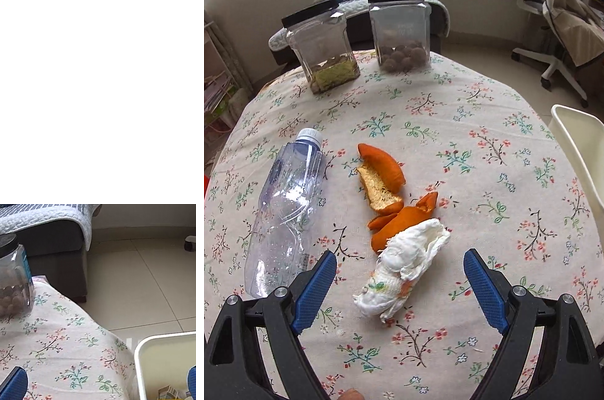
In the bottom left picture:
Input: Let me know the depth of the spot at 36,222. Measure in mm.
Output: 558 millimeters from the camera.
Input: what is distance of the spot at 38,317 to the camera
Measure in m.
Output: The depth is 0.390 meters.
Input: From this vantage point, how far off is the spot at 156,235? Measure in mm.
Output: 1265 millimeters, roughly.
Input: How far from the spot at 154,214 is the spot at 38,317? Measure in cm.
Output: It's about 111.3 centimeters.
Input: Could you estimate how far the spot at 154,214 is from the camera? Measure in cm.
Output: Its depth is about 118.0 centimeters.
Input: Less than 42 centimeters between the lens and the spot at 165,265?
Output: No.
